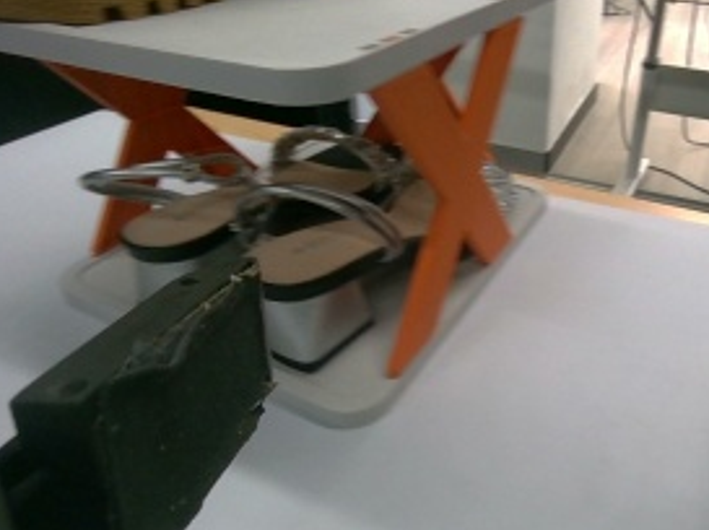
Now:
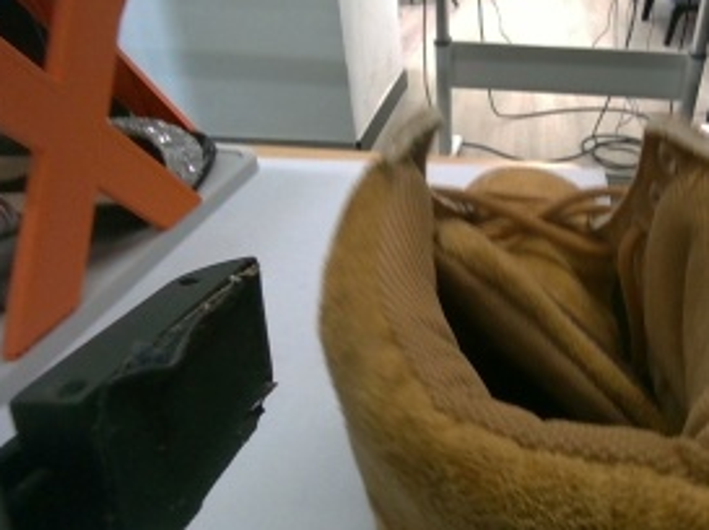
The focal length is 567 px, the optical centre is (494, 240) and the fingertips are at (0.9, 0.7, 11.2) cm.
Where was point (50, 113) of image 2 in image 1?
[458, 166]
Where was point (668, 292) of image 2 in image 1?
out of view
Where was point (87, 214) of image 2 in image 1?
[454, 250]
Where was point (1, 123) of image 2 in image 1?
[433, 176]
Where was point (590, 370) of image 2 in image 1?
out of view
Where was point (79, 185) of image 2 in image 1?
[458, 228]
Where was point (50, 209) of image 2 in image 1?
[439, 248]
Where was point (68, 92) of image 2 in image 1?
[470, 147]
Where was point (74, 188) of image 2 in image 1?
[454, 230]
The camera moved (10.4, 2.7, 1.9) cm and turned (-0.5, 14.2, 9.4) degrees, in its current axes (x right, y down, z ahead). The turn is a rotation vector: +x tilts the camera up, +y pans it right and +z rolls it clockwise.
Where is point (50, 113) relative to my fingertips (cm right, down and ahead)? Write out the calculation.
Same point in image 1: (458, 166)
Lens distortion: small
Without the rotation = (458, 166) rotated by (0.5, -14.2, -9.4) degrees = (299, 176)
Disparity in x = 299 - 50 = 249 px
Pixels from centre = 299 - 494 = -195 px
Depth = (focal length × move right - pixels from centre × move ahead) / disparity = (567 × 10.4 - (-195) × 1.9) / 249 = (5896.8 - (-370.5)) / 249 = 6267.3 / 249 = 25.2 cm
Right of the camera ≈ -20.0 cm
Down from the camera ≈ -5.8 cm
Offset = (right, down, depth) - fingertips = (-20.0, -5.8, 25.2) - (0.9, 0.7, 11.2) = (-20.9, -6.5, 14.0) cm
Would the fingertips close on that exact spot? no
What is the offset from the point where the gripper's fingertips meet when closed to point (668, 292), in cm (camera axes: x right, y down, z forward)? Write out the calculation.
Same point in image 1: out of view, so can't triangulate
Estimated depth ≈ 11.1 cm
Right of the camera = (x - centre x) × depth / focal length = (668 - 494) × 11.1 / 567 = 3.4 cm
Down from the camera = (y - centre y) × depth / focal length = (292 - 240) × 11.1 / 567 = 1.0 cm
Offset = (right, down, depth) - fingertips = (3.4, 1.0, 11.1) - (0.9, 0.7, 11.2) = (2.5, 0.3, -0.1) cm
Would the fingertips close on that exact spot? maybe
